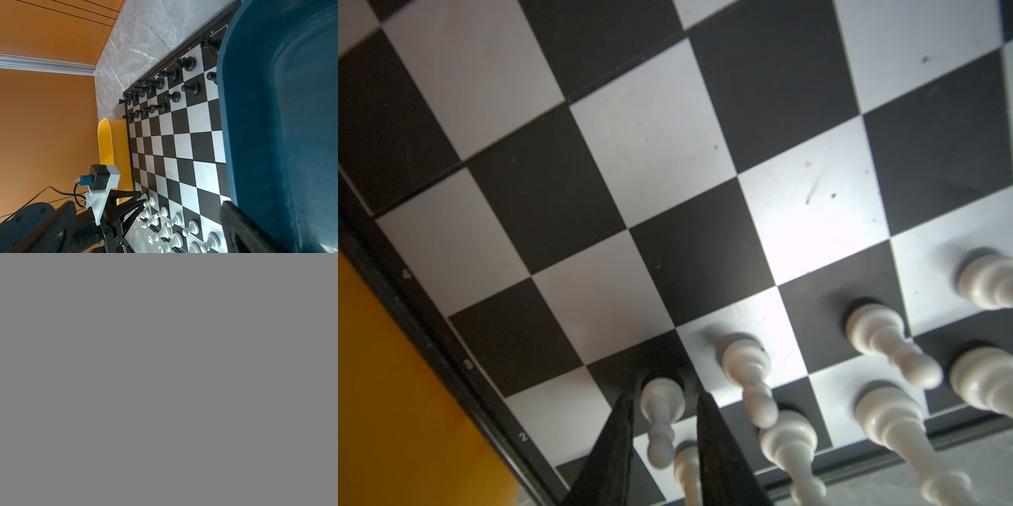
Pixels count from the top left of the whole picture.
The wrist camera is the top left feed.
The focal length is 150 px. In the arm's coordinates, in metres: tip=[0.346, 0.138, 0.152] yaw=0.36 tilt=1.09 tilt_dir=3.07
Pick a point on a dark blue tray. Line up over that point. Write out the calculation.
Dark blue tray: at (295, 132)
Going straight down, the gripper lands at: (250, 168)
Gap right in the image ≈ 0.033 m
Gap up in the image ≈ 0.039 m
Image right, in the arm's axes = (cos(yaw), sin(yaw)) = (cos(0.36), sin(0.36)) = (0.936, 0.352)
Image up, in the arm's axes = (-sin(yaw), cos(yaw)) = (-0.352, 0.936)
Move = gap right × image right + gap up × image up = 0.033 × (0.936, 0.352) + 0.039 × (-0.352, 0.936) = (0.017, 0.048) m
Target = tip + move = (0.346, 0.138) + (0.017, 0.048) = (0.363, 0.186) m
Distance to move = √(0.017² + 0.048²) = 0.051 m
Lined up already (within 0.02 m)? 0.051 ≥ 0.02, so no
